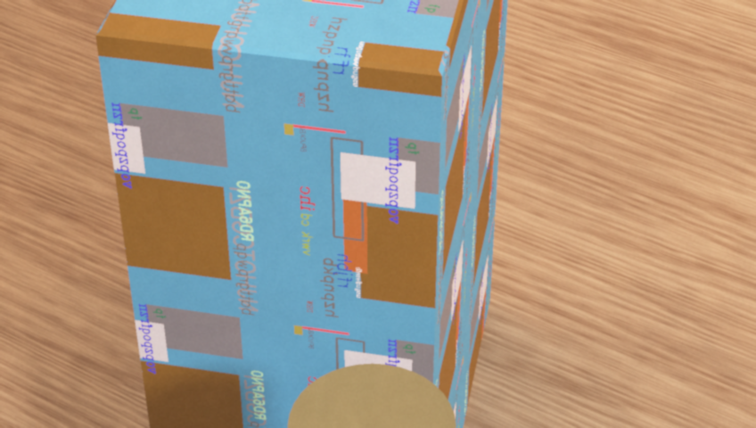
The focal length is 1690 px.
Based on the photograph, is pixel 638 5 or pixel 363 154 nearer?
pixel 363 154

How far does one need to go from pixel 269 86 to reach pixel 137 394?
0.570ft

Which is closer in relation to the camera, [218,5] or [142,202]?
[218,5]

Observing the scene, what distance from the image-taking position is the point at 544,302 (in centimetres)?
49.7

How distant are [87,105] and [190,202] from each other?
0.765ft

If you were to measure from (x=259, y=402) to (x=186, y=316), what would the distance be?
29 mm

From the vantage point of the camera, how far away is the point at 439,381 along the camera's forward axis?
380 mm

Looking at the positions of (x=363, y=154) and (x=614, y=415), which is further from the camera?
(x=614, y=415)

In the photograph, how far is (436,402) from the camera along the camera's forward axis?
0.305 m

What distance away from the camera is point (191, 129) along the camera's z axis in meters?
0.332

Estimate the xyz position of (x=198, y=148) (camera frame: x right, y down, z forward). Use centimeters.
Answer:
(-3.6, -1.3, 33.5)

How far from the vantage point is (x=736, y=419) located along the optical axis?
0.463 m

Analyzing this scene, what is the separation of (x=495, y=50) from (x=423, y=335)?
0.282 feet

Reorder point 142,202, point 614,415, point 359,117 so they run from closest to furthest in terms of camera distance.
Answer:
point 359,117, point 142,202, point 614,415

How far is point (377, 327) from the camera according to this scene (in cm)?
35.8

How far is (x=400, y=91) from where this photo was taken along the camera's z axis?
31.5cm

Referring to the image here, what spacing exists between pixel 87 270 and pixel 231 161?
184 mm

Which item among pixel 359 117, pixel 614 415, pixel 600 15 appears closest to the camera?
pixel 359 117

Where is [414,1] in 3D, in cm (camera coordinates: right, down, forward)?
(0.7, -4.1, 32.8)

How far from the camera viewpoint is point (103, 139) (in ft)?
1.819

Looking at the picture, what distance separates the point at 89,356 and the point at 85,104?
0.117m

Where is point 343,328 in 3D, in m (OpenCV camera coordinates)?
(-0.007, 0.024, 0.360)

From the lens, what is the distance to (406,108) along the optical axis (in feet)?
1.042
